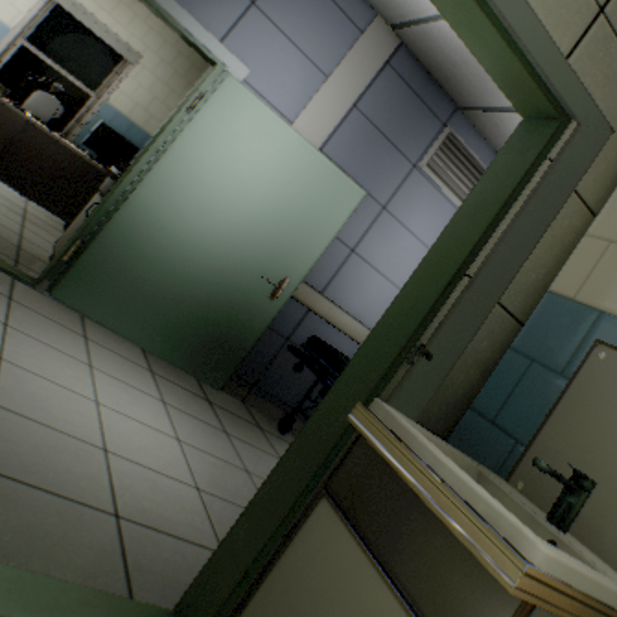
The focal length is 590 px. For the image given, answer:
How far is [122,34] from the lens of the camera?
8573 millimetres

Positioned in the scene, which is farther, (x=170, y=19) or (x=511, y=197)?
(x=170, y=19)

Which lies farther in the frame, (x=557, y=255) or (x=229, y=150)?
(x=229, y=150)

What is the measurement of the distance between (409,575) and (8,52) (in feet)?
30.0

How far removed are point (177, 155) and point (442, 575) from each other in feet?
12.7

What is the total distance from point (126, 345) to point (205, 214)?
112 cm

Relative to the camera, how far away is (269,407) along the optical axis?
5.46 meters

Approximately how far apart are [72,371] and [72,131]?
6292 millimetres

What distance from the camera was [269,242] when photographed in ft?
15.7

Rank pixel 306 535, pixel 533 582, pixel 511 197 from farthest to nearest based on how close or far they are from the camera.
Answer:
pixel 511 197
pixel 306 535
pixel 533 582

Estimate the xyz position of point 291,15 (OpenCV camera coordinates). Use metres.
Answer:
(-0.11, -2.30, 4.49)

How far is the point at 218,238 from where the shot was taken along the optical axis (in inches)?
184

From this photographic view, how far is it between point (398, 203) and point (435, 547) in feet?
14.6

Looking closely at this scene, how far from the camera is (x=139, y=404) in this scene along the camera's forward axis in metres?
3.69

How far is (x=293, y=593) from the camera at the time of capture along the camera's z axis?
140 cm

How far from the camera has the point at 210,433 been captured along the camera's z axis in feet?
13.2

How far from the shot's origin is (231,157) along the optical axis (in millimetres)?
4529

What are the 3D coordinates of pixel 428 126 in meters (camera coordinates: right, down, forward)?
(1.12, -1.69, 5.20)

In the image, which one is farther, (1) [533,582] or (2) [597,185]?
(2) [597,185]

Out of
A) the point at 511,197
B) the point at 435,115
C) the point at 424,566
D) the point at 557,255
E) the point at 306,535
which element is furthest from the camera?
the point at 435,115

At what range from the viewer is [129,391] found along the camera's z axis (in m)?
3.79

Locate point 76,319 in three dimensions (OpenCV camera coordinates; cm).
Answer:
(-157, 5, 445)

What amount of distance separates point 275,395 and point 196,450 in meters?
1.91
